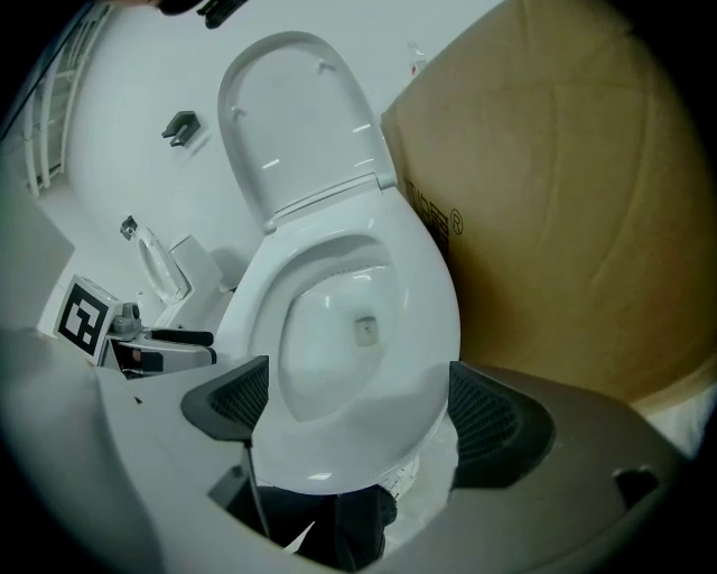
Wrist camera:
When point x=411, y=197 and point x=257, y=325 are compared by distance to the camera, the closer is point x=257, y=325.
The range from the camera to point x=439, y=150 is 166 mm.
The distance from the camera to point x=264, y=150 is 353 mm.
Of point x=459, y=221 and point x=268, y=235, the one in front from the camera's view is point x=459, y=221.
Point x=411, y=197 and point x=459, y=221 sit about 247 mm from each other.
In this image, the depth of point x=446, y=191 is roughly 188 mm.
